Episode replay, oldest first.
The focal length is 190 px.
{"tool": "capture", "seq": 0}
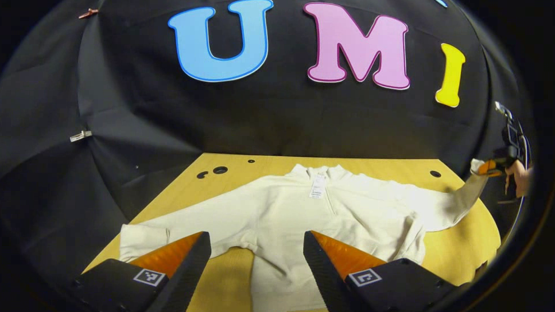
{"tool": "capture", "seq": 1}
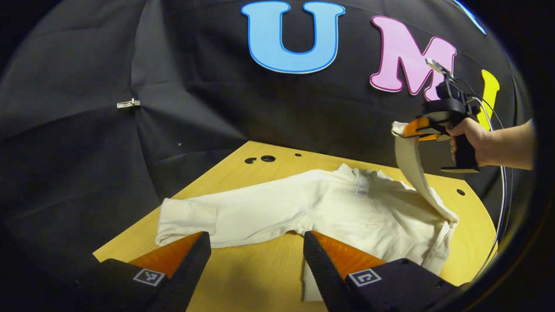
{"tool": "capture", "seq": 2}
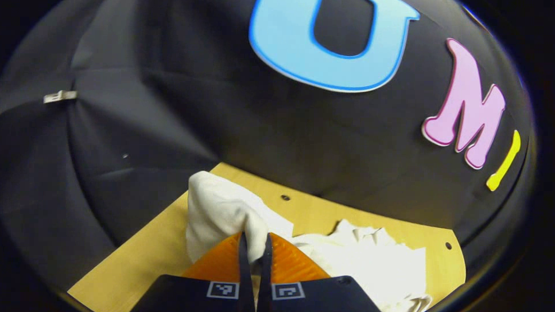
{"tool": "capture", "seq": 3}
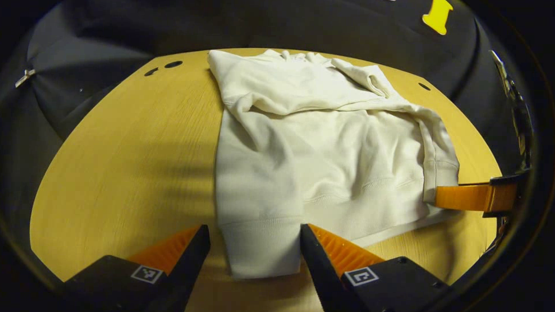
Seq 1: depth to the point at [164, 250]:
3.7 inches.
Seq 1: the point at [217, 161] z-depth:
31.2 inches.
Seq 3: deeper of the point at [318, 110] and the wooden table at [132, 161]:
The point at [318, 110].
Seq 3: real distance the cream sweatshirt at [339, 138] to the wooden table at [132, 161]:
9.9 inches.
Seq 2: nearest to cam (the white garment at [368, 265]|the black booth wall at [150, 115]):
The white garment.
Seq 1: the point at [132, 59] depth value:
16.8 inches.
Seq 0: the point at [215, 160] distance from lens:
27.2 inches.
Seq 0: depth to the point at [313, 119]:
22.4 inches.
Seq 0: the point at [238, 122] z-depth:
23.6 inches.
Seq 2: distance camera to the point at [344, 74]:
11.1 inches.
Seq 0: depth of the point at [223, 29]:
15.4 inches.
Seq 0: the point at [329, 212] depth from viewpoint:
15.8 inches.
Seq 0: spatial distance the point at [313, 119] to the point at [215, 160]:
16.1 inches.
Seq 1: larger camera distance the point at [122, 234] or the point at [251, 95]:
The point at [251, 95].
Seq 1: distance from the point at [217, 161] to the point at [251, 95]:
14.7 inches.
